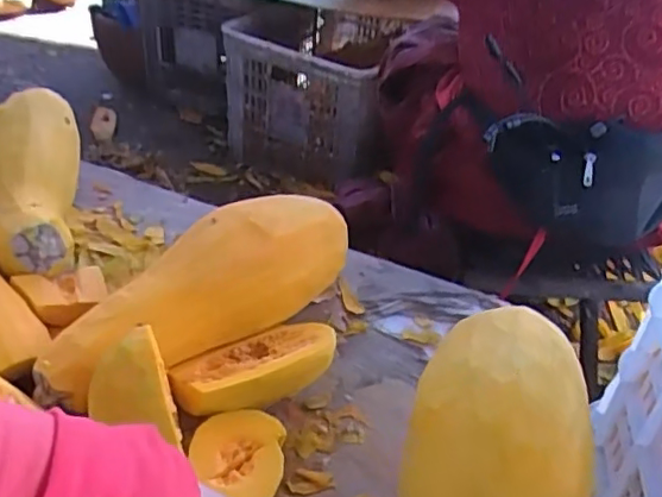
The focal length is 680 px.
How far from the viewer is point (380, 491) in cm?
57.4

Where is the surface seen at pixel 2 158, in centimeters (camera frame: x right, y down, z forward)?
(-36.9, -10.1, 75.5)

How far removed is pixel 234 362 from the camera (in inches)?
24.33

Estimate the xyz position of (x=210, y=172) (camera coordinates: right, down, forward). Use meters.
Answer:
(-0.249, -0.156, 1.400)

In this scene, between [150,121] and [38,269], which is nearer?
[38,269]

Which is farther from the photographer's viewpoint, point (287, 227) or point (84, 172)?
point (84, 172)

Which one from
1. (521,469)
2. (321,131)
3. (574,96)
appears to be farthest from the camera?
(321,131)

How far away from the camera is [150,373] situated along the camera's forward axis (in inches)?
18.70

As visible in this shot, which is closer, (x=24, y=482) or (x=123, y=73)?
(x=24, y=482)

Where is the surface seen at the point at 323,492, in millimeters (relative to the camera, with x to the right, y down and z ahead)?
(-6, 205, 570)

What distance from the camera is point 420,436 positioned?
1.598 feet

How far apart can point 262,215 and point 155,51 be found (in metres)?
0.96

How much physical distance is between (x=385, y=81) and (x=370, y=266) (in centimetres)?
47.6

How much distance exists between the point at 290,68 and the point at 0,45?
2.713 feet

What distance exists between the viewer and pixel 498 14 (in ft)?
2.95

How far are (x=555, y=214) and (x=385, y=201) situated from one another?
391mm

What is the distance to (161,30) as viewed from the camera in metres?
1.36

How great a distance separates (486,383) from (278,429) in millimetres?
188

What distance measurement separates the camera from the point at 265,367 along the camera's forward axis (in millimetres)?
578

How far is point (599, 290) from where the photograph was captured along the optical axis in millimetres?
936

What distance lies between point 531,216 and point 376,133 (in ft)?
1.35

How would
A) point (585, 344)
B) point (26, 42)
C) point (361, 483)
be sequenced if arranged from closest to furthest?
point (361, 483), point (585, 344), point (26, 42)

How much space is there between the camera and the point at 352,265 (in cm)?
78.8
